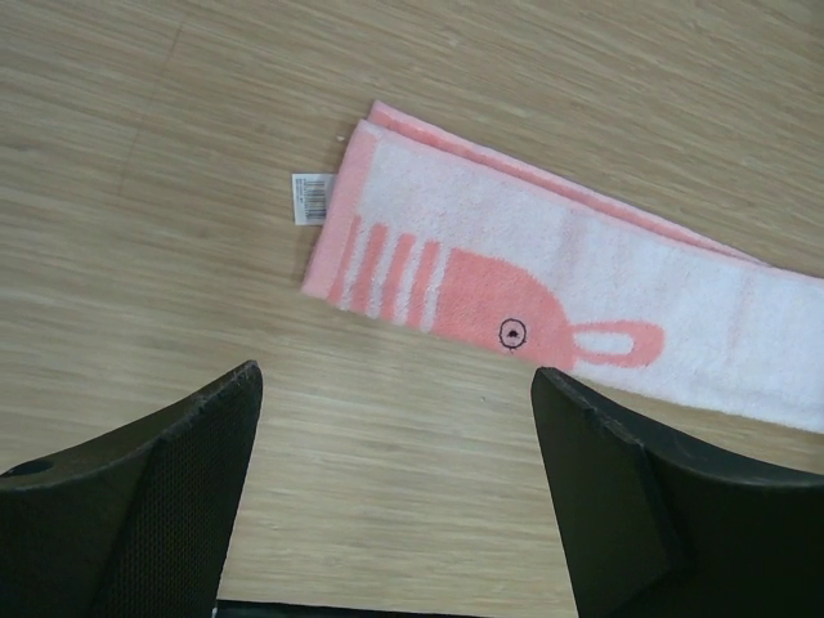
Along the gripper's pointing direction, the white barcode label lies ahead of the fingertips by 173 mm.
Looking down the gripper's axis, the fingertips are behind the towel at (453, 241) by 164 mm.
The off-center distance of the towel from the gripper centerline is 31 mm to the right.
The side-to-side move that centers the gripper on the white barcode label is 57 mm to the left.
